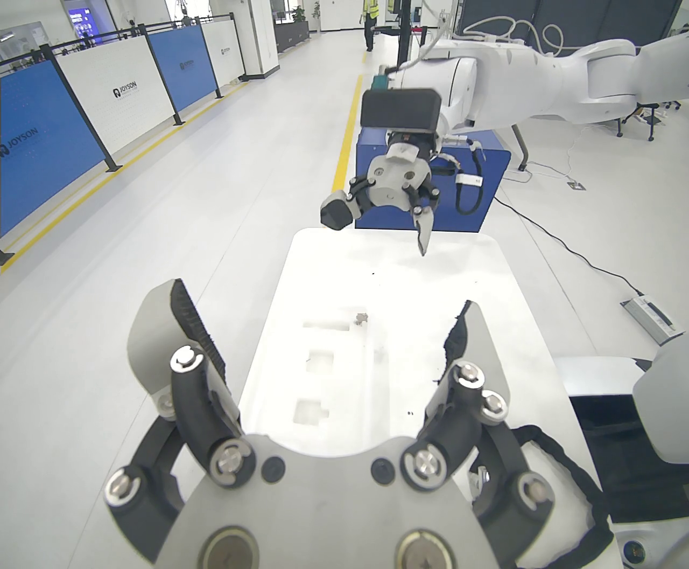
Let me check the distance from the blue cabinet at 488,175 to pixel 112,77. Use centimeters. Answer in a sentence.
They're about 393.2 centimetres apart.
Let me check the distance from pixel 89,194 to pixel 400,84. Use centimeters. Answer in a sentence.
They're about 329.1 centimetres apart.
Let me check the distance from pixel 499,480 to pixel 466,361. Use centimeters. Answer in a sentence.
They're about 3.5 centimetres apart.
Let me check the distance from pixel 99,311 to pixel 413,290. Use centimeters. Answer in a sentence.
They're about 173.4 centimetres apart.
